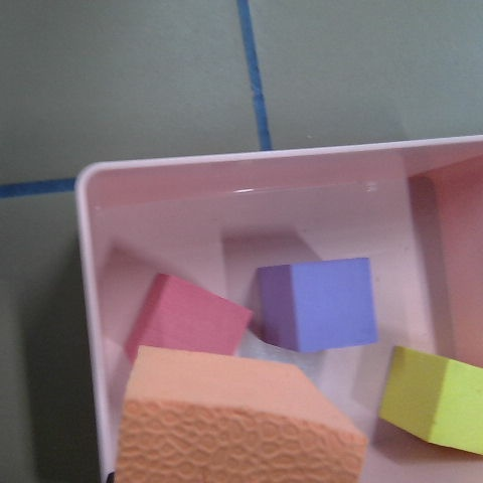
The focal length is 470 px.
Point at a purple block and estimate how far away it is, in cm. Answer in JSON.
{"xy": [316, 302], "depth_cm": 32.4}
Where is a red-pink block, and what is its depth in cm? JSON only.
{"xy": [184, 317], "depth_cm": 30.4}
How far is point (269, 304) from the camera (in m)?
0.363
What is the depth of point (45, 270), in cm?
34.6
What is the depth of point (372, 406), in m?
0.394
